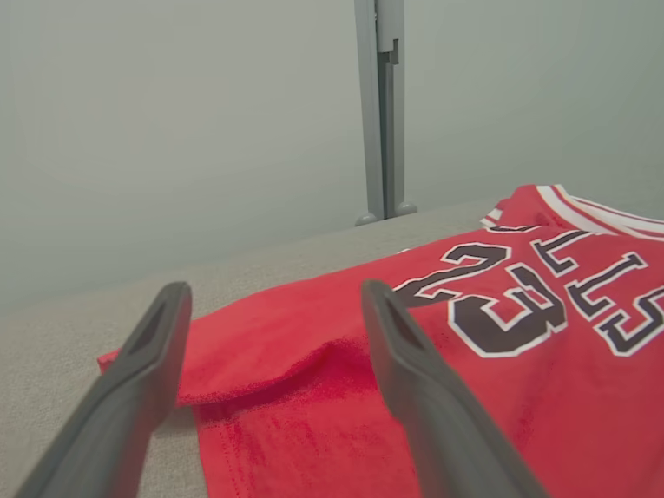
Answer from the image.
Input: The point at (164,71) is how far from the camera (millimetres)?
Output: Close to 529 mm.
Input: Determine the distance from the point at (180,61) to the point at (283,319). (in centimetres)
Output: approx 43.9 cm
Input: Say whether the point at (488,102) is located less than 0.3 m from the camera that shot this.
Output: no
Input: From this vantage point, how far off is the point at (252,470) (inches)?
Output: Depth: 7.4 in.
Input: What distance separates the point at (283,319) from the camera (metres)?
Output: About 0.241 m from the camera.
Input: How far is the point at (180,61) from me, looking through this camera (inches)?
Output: Somewhere near 20.8 in.
